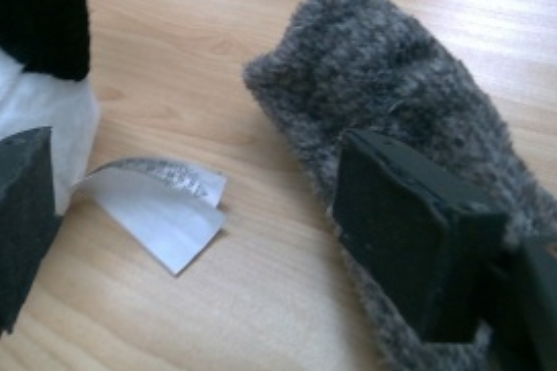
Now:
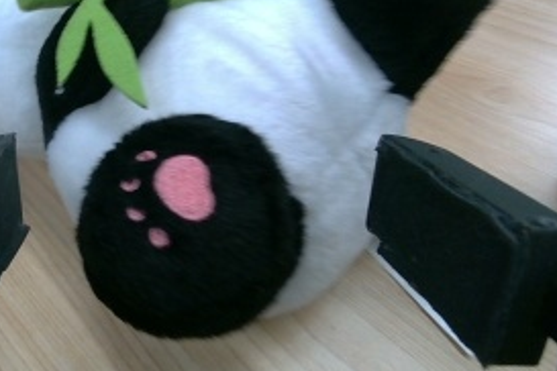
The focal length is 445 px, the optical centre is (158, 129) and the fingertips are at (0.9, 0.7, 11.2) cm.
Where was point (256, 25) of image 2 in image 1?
out of view
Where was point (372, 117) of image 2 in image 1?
[10, 97]
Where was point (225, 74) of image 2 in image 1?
out of view
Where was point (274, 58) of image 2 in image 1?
out of view
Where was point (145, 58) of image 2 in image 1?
out of view
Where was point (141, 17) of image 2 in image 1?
out of view
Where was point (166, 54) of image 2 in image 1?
out of view
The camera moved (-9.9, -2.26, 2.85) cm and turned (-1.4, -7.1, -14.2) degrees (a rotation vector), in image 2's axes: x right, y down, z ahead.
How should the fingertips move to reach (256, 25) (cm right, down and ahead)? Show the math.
Same point in image 1: out of view, so can't triangulate
Estimated depth: about 13.8 cm
Right of the camera = (x - centre x) * depth / focal length = (256 - 158) * 13.8 / 445 = 3.0 cm
Down from the camera = (y - centre y) * depth / focal length = (25 - 129) * 13.8 / 445 = -3.2 cm
From the fingertips = (right, down, depth) - fingertips = (3.0, -3.2, 13.8) - (0.9, 0.7, 11.2) = (2.1, -3.9, 2.6) cm
Would the fingertips close on that exact spot? no
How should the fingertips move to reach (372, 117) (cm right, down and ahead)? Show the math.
Same point in image 1: (10, 97)
Lens distortion: small
With the camera's turn undone = (10, 97) rotated by (1.4, 7.1, 14.2) degrees = (81, 60)
Shift in x = 81 - 372 = -291 px
Pixels from centre = 81 - 158 = -77 px
Depth = (focal length * move right - pixels from centre * move ahead) / shift = (445 * (-9.9) - (-77) * 2.85) / (-291) = (-4405.5 - (-219.45)) / (-291) = -4186.05 / (-291) = 14.4 cm
Right of the camera = (x - centre x) * depth / focal length = (372 - 158) * 14.4 / 445 = 6.9 cm
Down from the camera = (y - centre y) * depth / focal length = (117 - 129) * 14.4 / 445 = -0.4 cm
From the fingertips = (right, down, depth) - fingertips = (6.9, -0.4, 14.4) - (0.9, 0.7, 11.2) = (6.0, -1.1, 3.2) cm
Would the fingertips close on that exact spot? no
